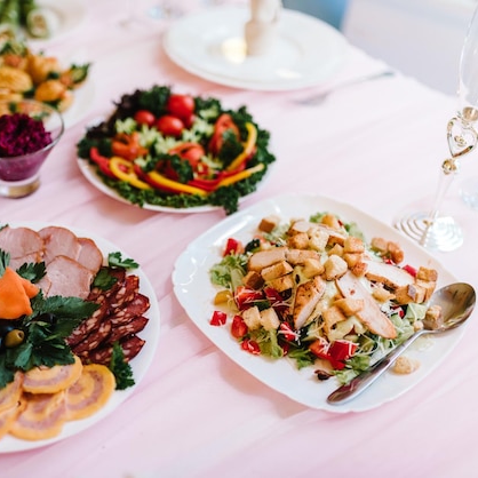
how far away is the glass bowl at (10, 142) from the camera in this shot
105.5 cm
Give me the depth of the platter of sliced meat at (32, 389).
84.1 cm
